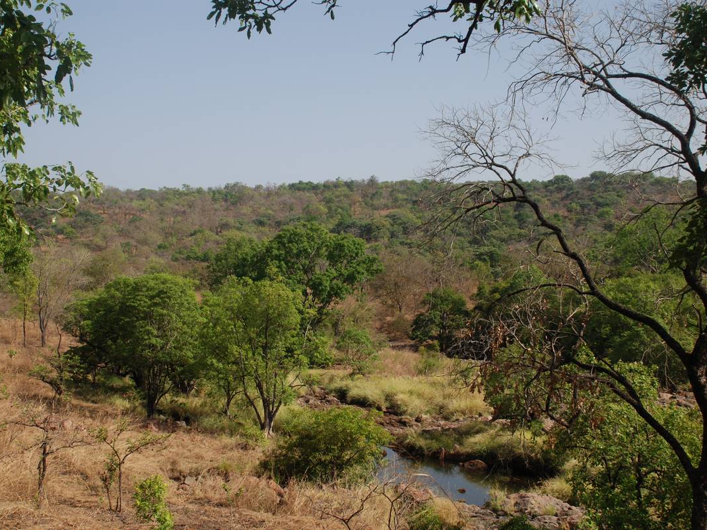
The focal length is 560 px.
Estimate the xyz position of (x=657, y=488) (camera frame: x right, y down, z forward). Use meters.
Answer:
(4.23, 3.10, 7.78)

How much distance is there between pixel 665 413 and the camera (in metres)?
8.27

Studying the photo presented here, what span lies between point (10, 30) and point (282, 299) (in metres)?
13.9

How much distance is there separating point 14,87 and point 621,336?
23.5 m

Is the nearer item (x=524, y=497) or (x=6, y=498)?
(x=6, y=498)

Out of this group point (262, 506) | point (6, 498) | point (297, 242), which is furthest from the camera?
point (297, 242)

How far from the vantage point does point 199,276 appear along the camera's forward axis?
4755cm

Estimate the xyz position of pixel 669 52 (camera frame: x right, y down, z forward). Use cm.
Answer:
(365, -246, 647)

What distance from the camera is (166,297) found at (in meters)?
19.0

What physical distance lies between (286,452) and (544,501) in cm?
622

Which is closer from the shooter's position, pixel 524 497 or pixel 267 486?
pixel 267 486

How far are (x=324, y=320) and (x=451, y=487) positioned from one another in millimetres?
21072

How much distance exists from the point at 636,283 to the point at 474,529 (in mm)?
17050

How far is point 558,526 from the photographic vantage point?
35.8 ft

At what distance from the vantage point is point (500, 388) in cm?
642

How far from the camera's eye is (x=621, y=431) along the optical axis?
7.98 meters

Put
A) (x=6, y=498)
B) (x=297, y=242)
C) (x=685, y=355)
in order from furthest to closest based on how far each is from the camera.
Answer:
(x=297, y=242), (x=6, y=498), (x=685, y=355)

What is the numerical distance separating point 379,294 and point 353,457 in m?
33.7

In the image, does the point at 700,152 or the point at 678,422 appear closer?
the point at 700,152

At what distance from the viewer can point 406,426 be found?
22.6 meters

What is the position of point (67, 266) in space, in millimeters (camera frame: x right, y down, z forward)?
(-17750, 83, 34454)

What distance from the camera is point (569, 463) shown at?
16.6m

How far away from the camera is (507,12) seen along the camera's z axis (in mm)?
5027
